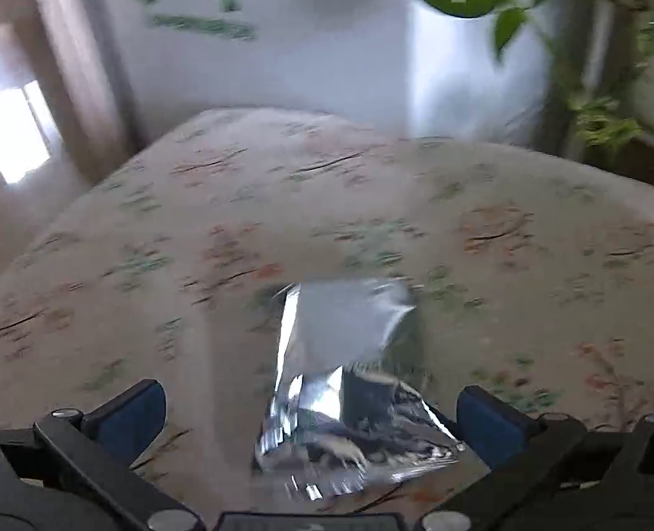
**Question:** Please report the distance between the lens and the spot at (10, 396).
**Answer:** Close to 18.3 cm.

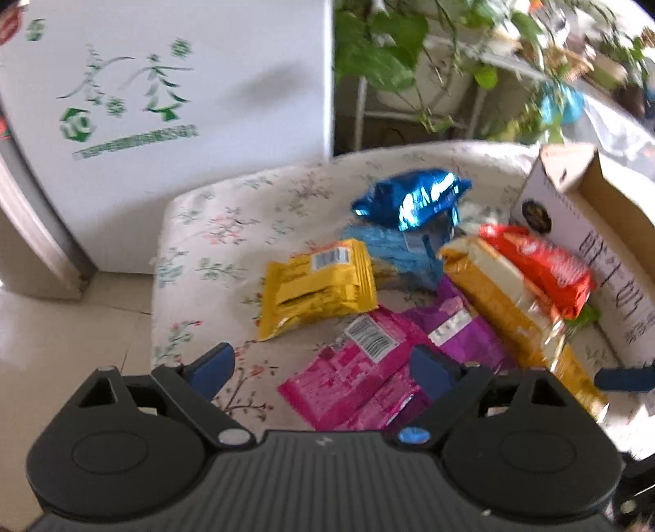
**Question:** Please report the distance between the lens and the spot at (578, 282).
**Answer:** Close to 16.8 cm.

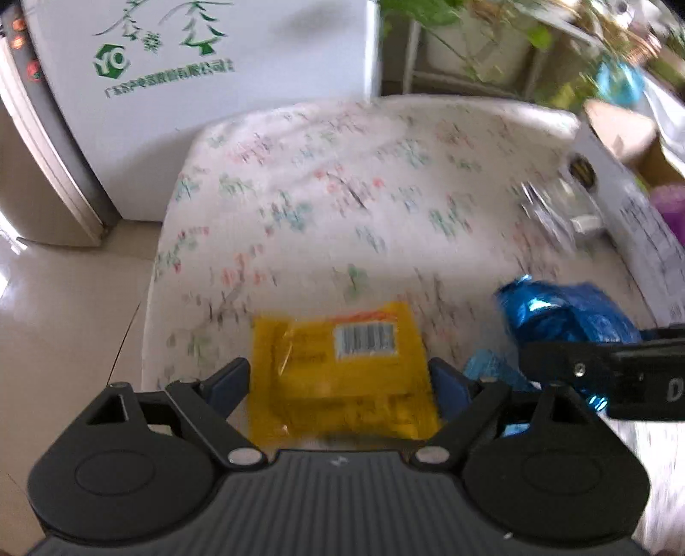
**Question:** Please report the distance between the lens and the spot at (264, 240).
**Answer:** Close to 20.5 cm.

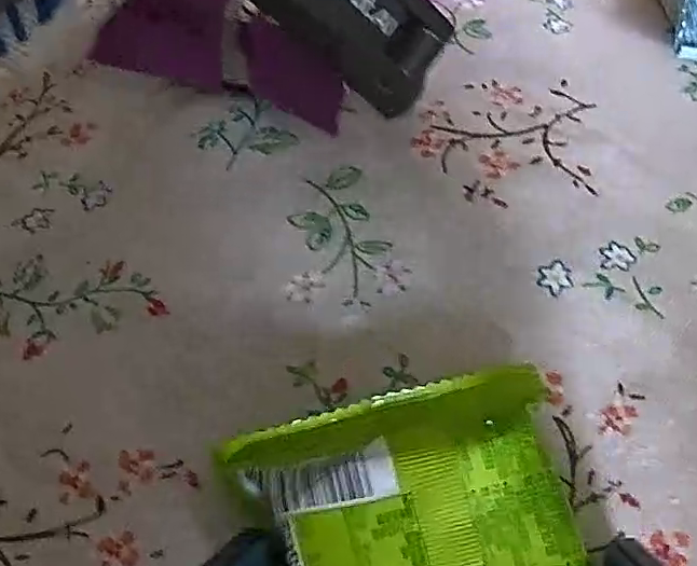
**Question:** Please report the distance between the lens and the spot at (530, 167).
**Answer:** Close to 21.5 cm.

